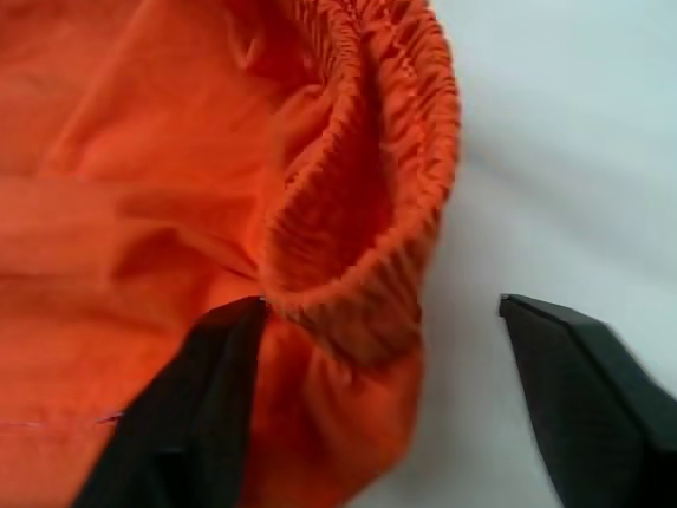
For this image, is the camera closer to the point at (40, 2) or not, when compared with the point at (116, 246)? no
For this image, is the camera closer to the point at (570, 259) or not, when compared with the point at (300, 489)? no
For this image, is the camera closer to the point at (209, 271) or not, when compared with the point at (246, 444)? no
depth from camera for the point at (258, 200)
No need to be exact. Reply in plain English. From the viewpoint of this photo, the point at (258, 200) is 12 cm away.
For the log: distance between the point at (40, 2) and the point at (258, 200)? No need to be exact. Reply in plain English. Between the point at (40, 2) and the point at (258, 200), the distance is 13 cm.
